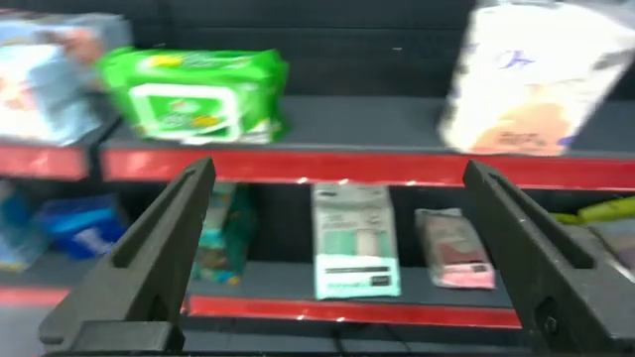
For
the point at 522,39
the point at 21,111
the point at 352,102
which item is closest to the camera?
the point at 522,39

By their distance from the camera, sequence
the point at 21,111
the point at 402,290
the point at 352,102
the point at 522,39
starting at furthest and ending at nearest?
1. the point at 402,290
2. the point at 352,102
3. the point at 21,111
4. the point at 522,39

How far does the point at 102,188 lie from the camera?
74.1 cm

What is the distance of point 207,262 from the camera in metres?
0.64

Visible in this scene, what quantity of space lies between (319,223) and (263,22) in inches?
15.75

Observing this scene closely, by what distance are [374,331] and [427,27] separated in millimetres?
792

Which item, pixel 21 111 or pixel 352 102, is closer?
pixel 21 111

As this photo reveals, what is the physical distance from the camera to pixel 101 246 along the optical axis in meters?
0.70

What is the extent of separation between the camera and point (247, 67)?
0.35 m

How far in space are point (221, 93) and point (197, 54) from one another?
7.0cm

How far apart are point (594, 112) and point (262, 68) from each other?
0.46 m

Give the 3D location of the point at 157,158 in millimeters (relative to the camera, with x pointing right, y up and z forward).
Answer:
(-204, 29, 411)

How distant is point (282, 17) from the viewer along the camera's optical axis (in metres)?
0.58

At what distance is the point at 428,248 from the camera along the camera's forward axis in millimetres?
745

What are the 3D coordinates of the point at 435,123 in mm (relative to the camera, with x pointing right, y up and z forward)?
(161, 80, 456)

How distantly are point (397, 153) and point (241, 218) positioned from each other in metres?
0.40

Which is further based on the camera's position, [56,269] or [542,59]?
[56,269]

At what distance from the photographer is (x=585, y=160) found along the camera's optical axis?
40.2cm

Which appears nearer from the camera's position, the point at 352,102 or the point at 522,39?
the point at 522,39

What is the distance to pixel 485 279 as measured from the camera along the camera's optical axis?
0.69 metres

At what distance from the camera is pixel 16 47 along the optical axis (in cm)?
38.2

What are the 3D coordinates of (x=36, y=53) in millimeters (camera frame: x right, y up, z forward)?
(-324, 146, 373)

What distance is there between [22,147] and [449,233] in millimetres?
769
